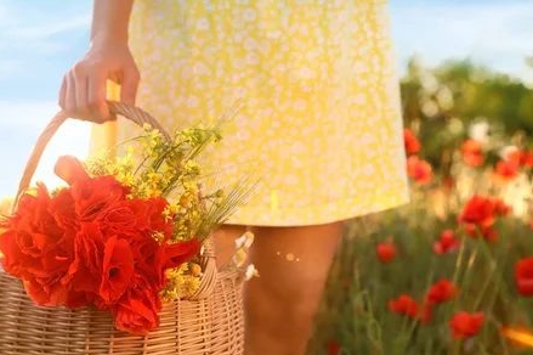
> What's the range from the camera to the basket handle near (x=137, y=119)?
6.4ft
